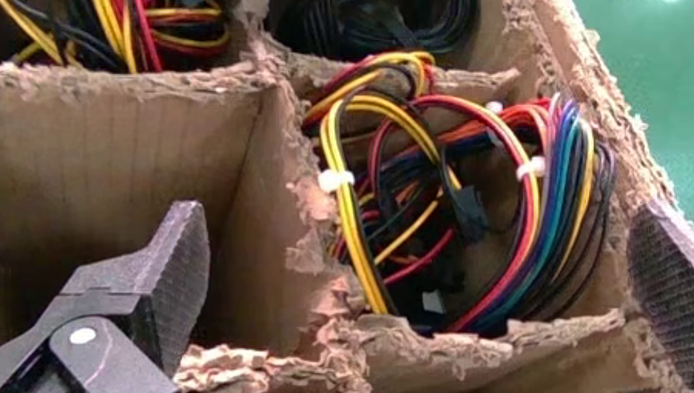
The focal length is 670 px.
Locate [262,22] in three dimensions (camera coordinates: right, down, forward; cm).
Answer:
(-2.8, -5.9, 22.7)

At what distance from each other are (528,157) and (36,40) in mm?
150

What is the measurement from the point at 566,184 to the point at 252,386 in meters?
0.104

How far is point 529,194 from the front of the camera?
0.651ft

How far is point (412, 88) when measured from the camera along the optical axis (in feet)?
0.742

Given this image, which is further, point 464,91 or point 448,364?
point 464,91

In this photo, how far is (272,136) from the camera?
20.8 centimetres

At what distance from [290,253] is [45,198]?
0.094 m

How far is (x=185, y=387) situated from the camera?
0.528 ft

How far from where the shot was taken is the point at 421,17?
0.880 feet

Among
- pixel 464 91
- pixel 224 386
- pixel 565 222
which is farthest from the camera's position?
pixel 464 91

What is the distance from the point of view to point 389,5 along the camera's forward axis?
26.4cm

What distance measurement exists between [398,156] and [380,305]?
0.071 metres

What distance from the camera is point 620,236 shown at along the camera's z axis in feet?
0.675

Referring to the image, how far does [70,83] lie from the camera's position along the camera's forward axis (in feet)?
0.612

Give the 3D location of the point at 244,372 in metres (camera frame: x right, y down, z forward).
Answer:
(-0.025, 0.042, 0.164)

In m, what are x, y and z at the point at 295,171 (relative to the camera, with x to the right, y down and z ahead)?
(-0.015, -0.007, 0.199)

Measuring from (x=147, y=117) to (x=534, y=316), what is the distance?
133 mm

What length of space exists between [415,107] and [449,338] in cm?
8.2

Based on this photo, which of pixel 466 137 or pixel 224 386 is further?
pixel 466 137

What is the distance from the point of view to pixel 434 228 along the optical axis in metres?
0.244

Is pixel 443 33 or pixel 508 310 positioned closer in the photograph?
pixel 508 310

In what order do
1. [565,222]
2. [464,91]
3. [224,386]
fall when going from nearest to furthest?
[224,386], [565,222], [464,91]
